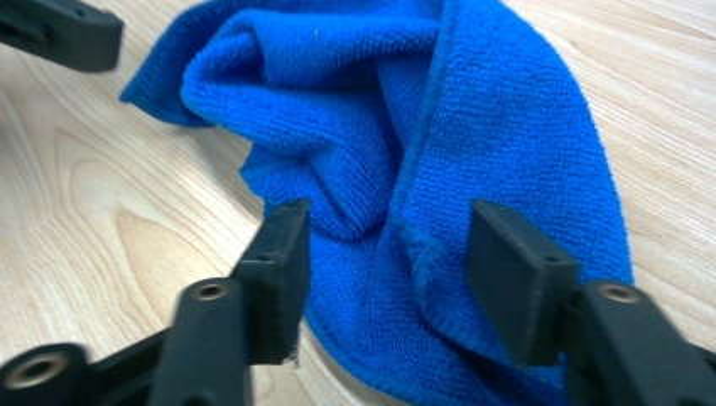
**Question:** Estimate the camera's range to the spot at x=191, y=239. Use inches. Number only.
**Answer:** 5.8

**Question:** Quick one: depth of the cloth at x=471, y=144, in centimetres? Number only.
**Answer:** 11.8

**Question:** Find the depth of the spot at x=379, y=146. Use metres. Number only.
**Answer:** 0.133

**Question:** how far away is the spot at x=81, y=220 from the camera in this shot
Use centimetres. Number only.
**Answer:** 15.5

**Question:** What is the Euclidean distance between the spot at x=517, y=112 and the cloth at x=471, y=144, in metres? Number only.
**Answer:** 0.017

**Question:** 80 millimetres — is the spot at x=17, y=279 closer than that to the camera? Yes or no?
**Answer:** No

